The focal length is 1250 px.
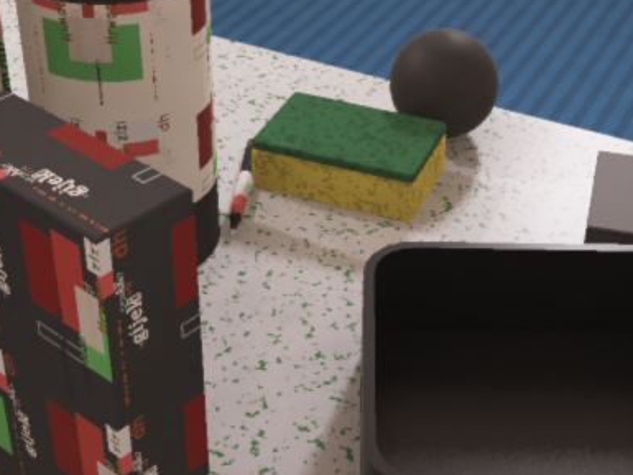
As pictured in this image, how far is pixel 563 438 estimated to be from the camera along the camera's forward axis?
55.0 centimetres

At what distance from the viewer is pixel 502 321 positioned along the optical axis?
0.607 metres

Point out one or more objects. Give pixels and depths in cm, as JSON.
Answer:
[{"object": "ball", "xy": [444, 79], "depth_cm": 71.9}, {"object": "box", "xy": [73, 332], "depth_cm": 41.6}]

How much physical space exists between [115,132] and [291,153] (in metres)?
0.128

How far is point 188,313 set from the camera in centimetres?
42.7

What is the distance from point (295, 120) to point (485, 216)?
0.122 metres

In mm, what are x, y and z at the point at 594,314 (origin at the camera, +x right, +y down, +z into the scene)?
(135, 38, 603)

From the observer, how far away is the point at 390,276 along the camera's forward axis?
588 millimetres

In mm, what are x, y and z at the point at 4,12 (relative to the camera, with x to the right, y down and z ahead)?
(-217, -158, 899)

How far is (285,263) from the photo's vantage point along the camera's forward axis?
661 mm

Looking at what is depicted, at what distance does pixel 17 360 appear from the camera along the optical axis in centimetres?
45.4

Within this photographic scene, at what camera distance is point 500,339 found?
605 mm

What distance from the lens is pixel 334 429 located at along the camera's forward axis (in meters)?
0.561
